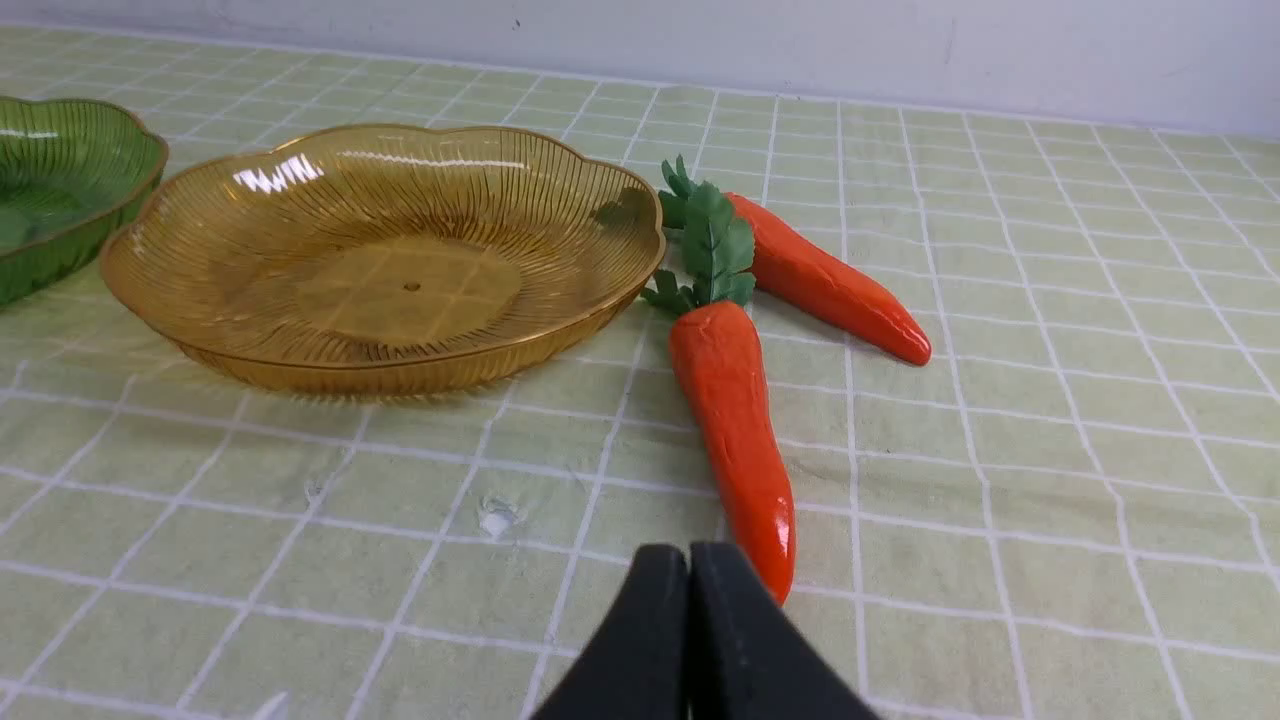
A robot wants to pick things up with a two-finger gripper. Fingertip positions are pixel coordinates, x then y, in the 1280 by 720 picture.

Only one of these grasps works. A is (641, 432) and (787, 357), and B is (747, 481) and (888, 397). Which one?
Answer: A

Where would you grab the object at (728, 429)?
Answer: [[671, 456], [793, 446]]

